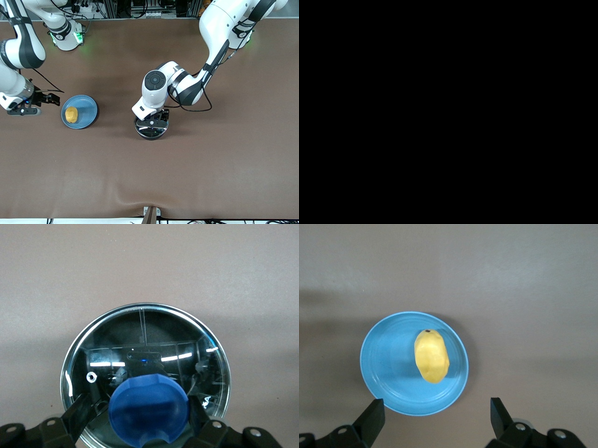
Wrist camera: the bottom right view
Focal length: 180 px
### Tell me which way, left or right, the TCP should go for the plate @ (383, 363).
Left

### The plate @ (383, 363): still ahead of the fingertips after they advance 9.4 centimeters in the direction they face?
Yes

